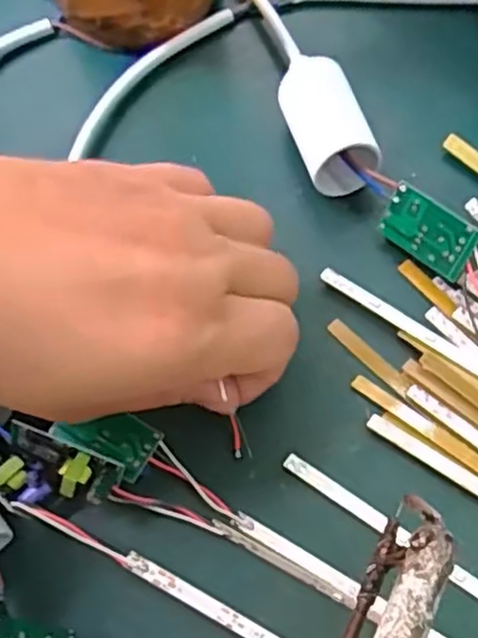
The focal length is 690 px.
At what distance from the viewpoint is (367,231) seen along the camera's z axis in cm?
29.5

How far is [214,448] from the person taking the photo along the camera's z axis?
0.836 ft

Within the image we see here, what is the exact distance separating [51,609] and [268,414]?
106mm

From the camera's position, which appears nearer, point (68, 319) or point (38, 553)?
point (68, 319)

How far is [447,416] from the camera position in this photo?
0.829 feet

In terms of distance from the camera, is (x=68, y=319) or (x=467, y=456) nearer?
(x=68, y=319)

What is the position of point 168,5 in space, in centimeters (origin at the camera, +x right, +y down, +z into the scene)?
(-2.5, -12.1, 32.4)

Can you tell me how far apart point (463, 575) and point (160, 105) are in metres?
0.231

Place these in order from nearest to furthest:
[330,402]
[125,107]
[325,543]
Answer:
[325,543]
[330,402]
[125,107]

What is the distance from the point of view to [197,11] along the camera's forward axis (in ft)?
1.096

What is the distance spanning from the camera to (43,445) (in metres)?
0.239

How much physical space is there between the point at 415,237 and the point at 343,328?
44 millimetres

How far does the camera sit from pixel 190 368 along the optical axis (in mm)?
204

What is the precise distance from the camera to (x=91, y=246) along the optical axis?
7.96 inches

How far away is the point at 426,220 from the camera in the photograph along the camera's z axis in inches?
10.75

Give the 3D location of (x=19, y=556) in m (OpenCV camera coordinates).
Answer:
(-0.079, 0.086, 0.249)

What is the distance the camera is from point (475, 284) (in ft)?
0.883

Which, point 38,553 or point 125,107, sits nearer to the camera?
point 38,553

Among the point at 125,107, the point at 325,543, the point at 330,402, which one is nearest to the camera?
the point at 325,543

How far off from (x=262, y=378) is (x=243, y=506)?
50 mm

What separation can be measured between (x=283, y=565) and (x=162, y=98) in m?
0.204

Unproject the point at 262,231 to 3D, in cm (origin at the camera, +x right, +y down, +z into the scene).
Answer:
(0.9, -2.7, 24.6)

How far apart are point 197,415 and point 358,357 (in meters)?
0.066
